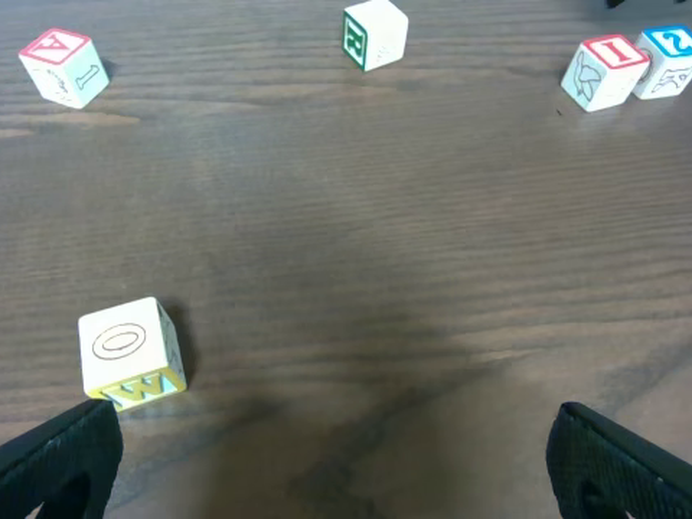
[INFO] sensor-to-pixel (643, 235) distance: 245 millimetres.
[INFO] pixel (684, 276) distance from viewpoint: 232 millimetres.
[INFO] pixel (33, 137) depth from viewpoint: 264 millimetres.
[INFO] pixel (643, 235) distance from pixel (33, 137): 340 millimetres.
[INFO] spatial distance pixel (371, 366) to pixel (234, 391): 58 millimetres.
